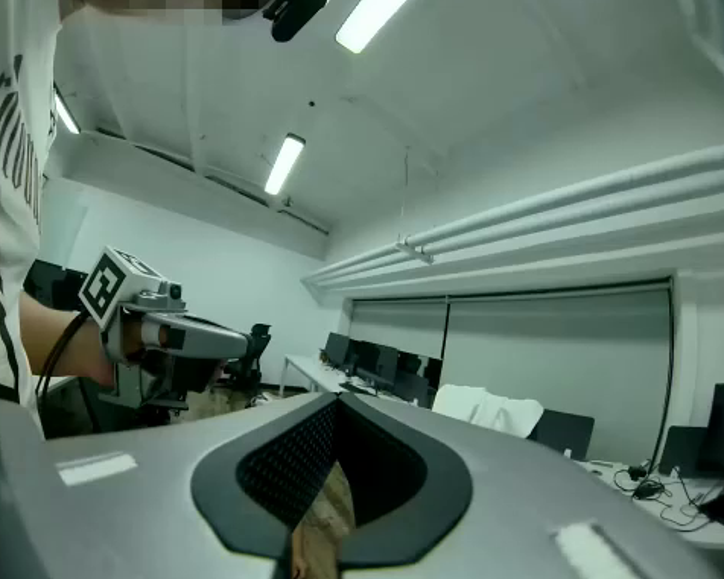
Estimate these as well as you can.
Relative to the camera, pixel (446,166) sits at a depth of 2.15 metres.
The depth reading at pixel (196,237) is 2.95 metres.
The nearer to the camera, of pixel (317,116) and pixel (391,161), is pixel (317,116).
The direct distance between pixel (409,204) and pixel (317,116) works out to 1.38 metres.
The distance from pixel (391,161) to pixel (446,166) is 0.63 metres.
